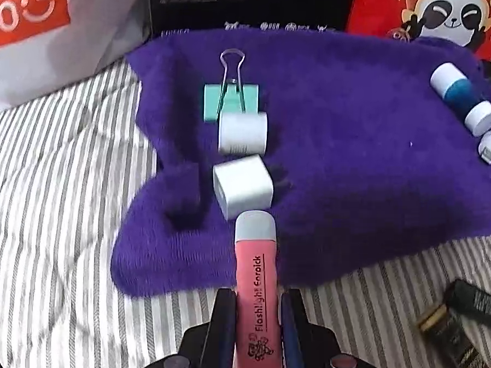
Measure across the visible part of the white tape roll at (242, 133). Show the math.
Actual span ≈ 3.1 cm
Edge pixels: (218, 134), (267, 134)
Span in the image = 267 - 218 = 49 px
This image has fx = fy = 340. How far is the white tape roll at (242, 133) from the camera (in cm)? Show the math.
Depth = focal length * actual span / span in the image = 340 * 3.1 / 49 = 21.5 cm
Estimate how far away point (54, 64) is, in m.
0.231
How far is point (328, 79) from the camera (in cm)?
29.0
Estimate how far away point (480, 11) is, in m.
0.277
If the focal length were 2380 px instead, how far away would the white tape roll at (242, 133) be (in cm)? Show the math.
Depth = focal length * actual span / span in the image = 2380 * 3.1 / 49 = 150.6 cm
